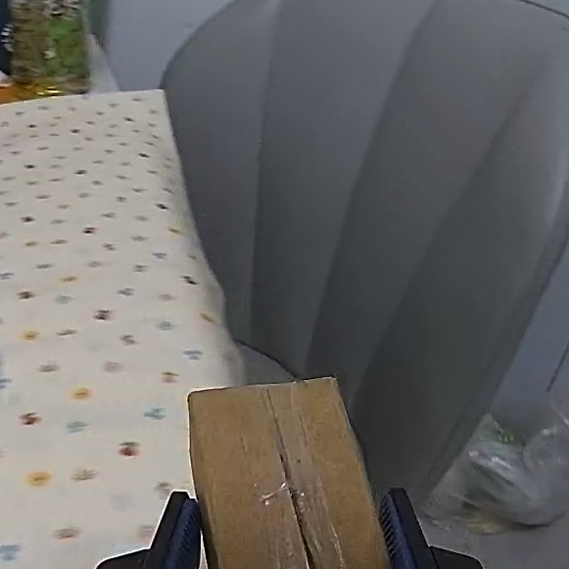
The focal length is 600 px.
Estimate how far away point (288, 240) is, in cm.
65.3
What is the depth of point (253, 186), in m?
0.646
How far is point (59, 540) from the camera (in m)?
0.195
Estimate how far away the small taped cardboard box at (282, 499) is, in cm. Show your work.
True size: about 3.2 cm
Endpoints: (202, 516), (369, 481)
Apparent size = sqrt((369 - 202)^2 + (516 - 481)^2) = 171 px
Distance from the camera = focal length * true size / apparent size = 600 * 3.2 / 171 = 11.2 cm
